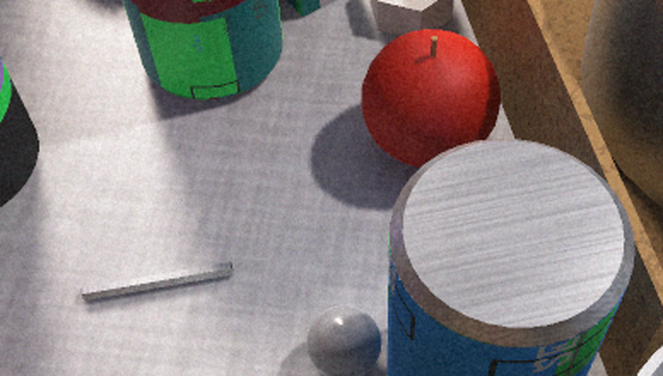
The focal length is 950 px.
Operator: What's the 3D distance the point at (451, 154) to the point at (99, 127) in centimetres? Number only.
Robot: 21.4
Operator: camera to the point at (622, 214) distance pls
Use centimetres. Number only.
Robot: 28.7
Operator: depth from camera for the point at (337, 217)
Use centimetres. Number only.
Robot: 42.0
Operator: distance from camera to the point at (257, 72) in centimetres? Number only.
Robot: 45.2
